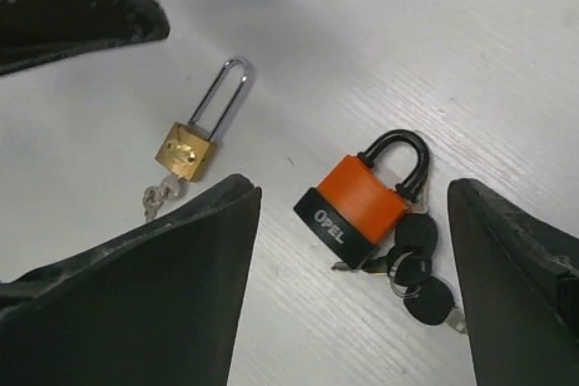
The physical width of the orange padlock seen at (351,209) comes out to 1.6 in.
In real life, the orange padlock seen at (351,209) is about 2.9 in long.
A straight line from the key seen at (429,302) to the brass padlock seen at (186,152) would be 6.3 in long.
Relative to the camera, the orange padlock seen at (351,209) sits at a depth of 9.7 in.
